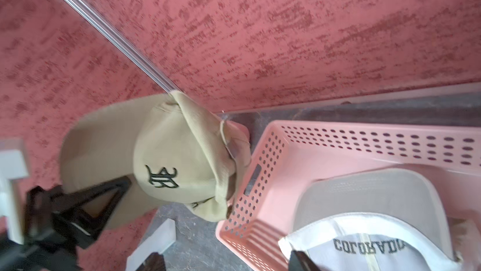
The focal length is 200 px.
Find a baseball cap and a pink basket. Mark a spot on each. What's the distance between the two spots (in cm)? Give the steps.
Baseball cap: pixel (156, 139), depth ≈ 25.4 cm
Pink basket: pixel (303, 152), depth ≈ 42.8 cm
Difference across the image ≈ 26.3 cm
Depth difference = 42.8 - 25.4 = 17.4 cm
Distance = √(difference across the image² + depth difference²) = √(26.3² + 17.4²) = 31.5 cm
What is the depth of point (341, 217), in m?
0.301
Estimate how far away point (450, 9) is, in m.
0.257
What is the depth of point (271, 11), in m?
0.365
